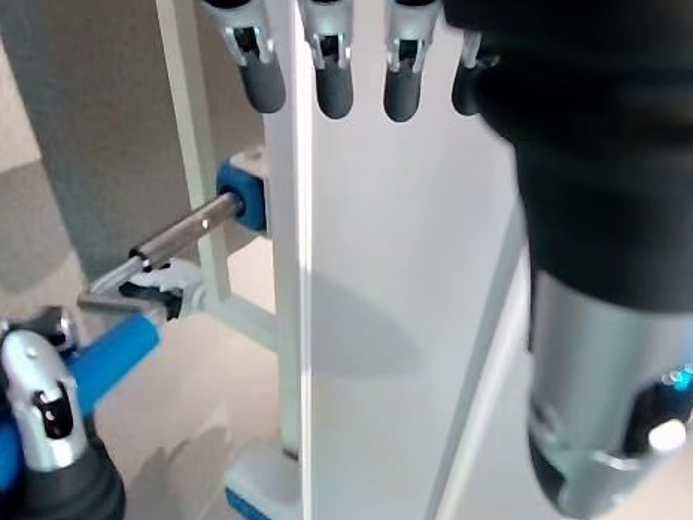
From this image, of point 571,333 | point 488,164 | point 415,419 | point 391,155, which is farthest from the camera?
point 415,419

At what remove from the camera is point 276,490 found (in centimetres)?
47.0

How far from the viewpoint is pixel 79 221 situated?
0.653 m

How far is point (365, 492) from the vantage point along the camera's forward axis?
1.136 feet

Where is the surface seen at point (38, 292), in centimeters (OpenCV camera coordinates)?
(-40.4, 4.3, 64.4)

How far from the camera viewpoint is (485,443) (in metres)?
0.249

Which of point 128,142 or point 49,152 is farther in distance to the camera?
point 128,142

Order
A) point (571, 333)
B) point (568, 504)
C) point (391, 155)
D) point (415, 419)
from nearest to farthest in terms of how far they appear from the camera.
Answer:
point (571, 333)
point (568, 504)
point (391, 155)
point (415, 419)

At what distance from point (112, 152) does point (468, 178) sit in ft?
1.978

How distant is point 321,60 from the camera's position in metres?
0.156

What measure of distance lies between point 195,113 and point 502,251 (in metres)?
0.462

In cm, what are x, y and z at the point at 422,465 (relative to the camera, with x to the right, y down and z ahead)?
(4.8, 12.9, 29.0)

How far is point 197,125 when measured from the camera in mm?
558

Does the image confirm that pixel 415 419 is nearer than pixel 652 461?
No

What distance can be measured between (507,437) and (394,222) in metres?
0.128

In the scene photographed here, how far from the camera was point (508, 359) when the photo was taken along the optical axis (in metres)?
0.214

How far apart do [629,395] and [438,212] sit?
141 millimetres

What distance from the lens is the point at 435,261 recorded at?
215 mm

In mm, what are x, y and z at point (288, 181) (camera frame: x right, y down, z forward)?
(-32, -44, 261)

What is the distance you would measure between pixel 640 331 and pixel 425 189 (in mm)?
147

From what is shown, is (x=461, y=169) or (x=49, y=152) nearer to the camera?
(x=461, y=169)

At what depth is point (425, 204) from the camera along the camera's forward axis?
0.671 ft

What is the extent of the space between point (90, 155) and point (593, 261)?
69.2 centimetres
